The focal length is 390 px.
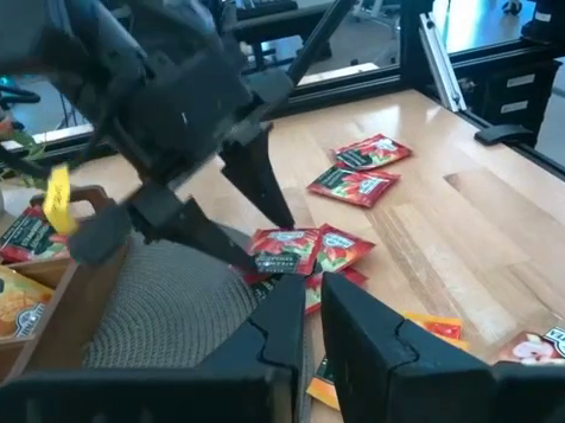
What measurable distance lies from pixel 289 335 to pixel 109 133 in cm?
19.2

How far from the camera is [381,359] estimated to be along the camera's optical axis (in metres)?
0.063

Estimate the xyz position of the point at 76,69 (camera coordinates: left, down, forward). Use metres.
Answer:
(0.105, -0.073, 0.192)

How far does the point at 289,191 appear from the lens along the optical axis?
0.414 metres

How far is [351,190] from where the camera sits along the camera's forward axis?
38.9 centimetres

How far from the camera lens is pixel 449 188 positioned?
374 millimetres

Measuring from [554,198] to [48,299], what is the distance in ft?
1.403

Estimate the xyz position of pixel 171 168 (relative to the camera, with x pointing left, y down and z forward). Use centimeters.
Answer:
(6.5, -2.5, 22.2)

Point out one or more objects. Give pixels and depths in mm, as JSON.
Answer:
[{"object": "top red sachet", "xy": [305, 250], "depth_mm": 302}]

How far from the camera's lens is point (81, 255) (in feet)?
0.622

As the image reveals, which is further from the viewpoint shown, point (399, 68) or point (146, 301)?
point (399, 68)

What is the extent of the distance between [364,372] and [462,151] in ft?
1.356

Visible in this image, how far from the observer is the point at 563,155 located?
1.701 meters

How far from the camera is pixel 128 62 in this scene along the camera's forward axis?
0.204 meters

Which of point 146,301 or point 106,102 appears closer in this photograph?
point 106,102

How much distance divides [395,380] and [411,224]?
11.72 inches

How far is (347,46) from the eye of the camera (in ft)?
9.979

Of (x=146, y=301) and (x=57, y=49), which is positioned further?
(x=146, y=301)
